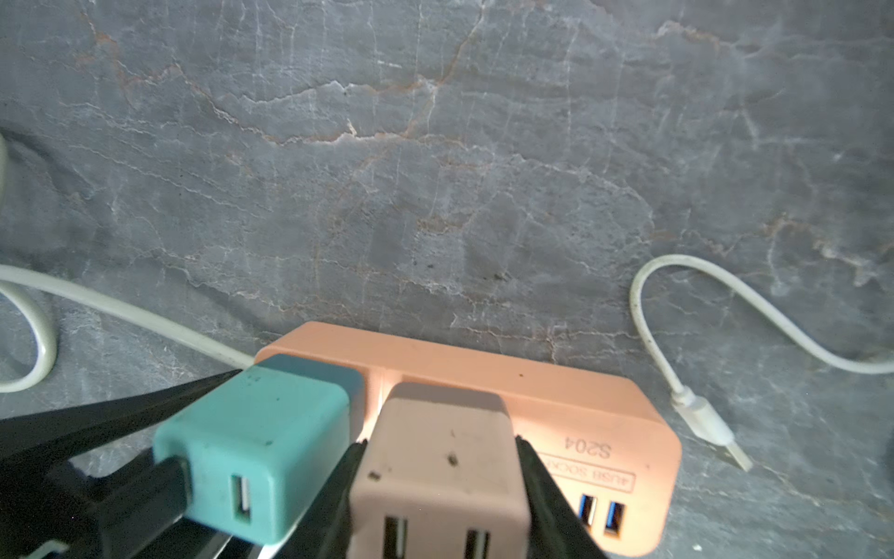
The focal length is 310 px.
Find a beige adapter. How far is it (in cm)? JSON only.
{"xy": [439, 497], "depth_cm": 6.3}
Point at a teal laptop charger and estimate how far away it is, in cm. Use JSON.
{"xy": [262, 437], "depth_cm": 8.2}
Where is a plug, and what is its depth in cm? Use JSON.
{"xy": [694, 408], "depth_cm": 11.7}
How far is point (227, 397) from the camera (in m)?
0.10
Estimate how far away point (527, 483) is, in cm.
7.5
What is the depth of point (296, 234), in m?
0.15
